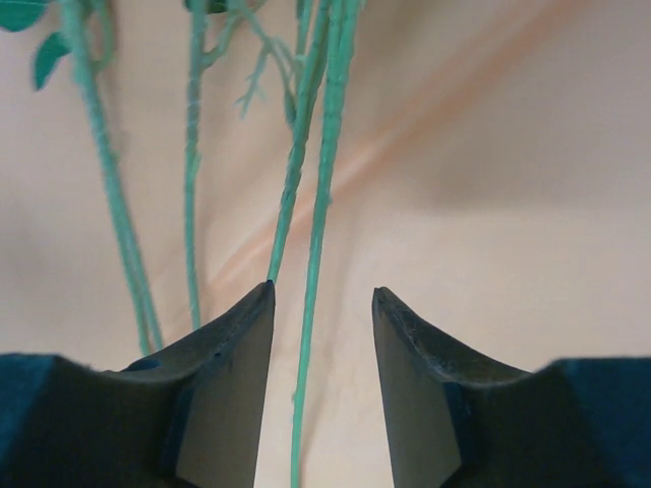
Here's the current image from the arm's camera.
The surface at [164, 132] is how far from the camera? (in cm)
~20.7 cm.
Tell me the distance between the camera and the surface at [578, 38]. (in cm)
~14.2 cm.
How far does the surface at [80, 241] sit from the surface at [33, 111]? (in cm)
~8.0 cm.
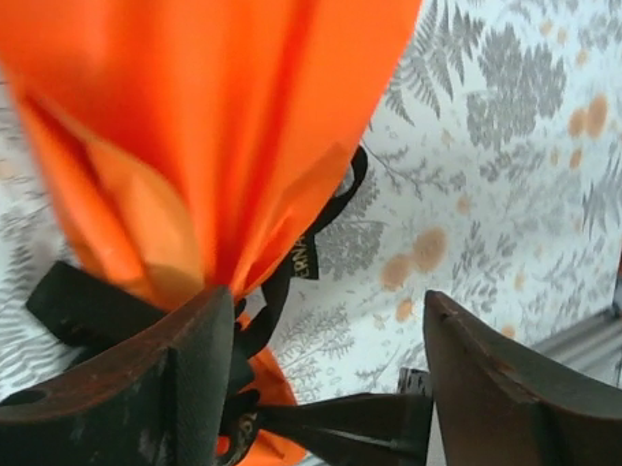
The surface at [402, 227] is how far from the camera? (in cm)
~42.6 cm.
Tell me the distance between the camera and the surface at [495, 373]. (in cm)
~8.4 cm.
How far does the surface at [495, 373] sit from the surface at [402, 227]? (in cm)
~34.6 cm.
